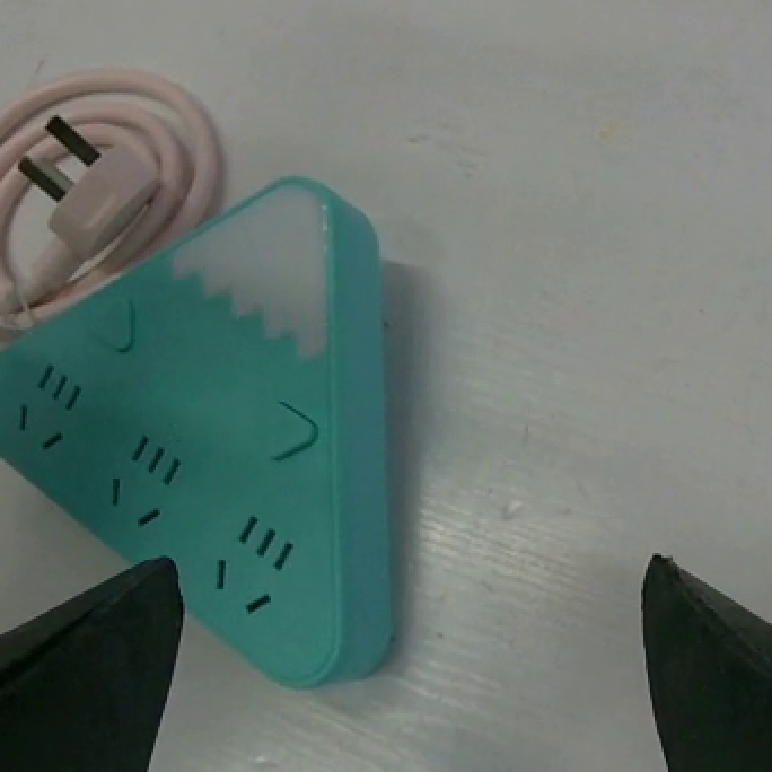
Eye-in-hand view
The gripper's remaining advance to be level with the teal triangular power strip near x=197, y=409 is 8cm.
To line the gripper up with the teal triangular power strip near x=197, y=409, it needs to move 6cm to the left.
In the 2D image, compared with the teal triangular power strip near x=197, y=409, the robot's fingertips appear lower.
